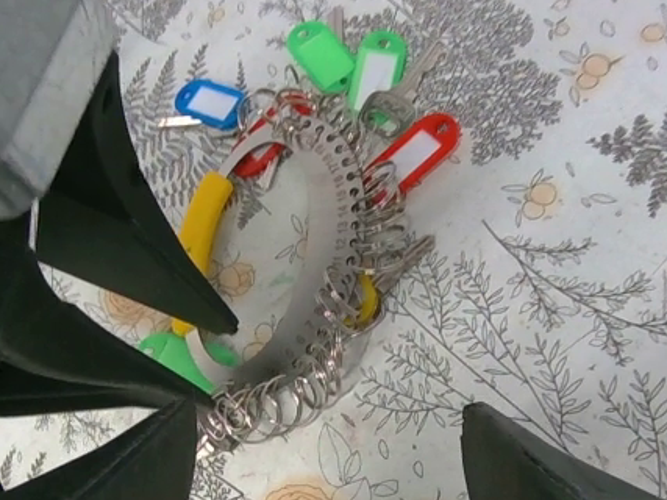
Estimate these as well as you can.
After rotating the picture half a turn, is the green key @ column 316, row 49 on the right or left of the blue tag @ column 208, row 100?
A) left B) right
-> A)
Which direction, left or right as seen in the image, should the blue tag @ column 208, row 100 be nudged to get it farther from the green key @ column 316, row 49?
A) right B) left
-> B)
